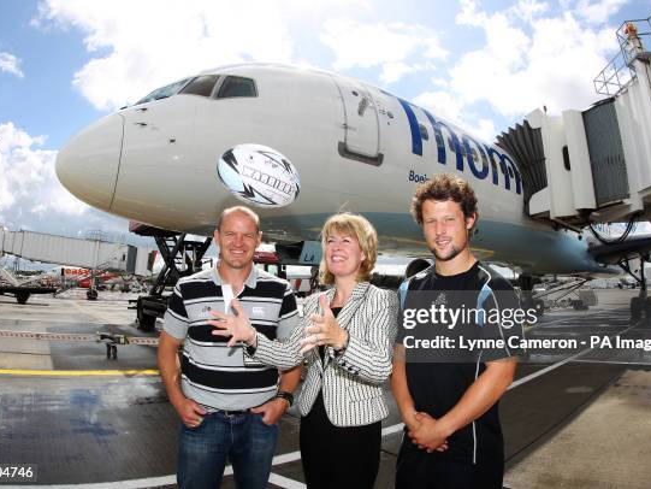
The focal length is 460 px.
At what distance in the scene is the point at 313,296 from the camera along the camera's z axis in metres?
2.25

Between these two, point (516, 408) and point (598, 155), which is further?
point (598, 155)

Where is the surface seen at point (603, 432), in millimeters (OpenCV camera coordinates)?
(2506, 1698, 4123)

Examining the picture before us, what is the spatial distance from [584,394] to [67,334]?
10.1 m

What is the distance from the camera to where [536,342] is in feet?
36.0

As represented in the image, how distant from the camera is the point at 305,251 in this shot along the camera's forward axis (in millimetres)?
6857

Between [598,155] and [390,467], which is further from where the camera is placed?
[598,155]

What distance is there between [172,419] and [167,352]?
238cm

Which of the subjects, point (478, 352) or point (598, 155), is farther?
point (598, 155)

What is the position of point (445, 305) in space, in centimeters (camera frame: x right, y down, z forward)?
(52, 26, 198)

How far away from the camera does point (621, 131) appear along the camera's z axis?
9973mm

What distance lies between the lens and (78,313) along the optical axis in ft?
56.0

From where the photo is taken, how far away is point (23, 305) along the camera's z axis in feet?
68.6

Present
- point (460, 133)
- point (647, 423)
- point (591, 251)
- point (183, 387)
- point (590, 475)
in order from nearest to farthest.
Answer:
point (183, 387) < point (590, 475) < point (647, 423) < point (460, 133) < point (591, 251)

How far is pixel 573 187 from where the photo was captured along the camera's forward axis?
34.5 ft

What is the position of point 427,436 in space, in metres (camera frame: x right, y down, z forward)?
(0.41, 0.76, 1.81)

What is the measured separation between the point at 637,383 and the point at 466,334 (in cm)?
579

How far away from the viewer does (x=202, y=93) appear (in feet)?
19.7

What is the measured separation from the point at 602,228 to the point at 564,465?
1636cm

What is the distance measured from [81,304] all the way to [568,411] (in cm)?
2487

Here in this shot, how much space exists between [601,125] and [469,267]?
1054cm

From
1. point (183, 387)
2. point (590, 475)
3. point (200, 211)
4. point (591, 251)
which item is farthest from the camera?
point (591, 251)

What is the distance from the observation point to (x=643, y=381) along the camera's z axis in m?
6.30
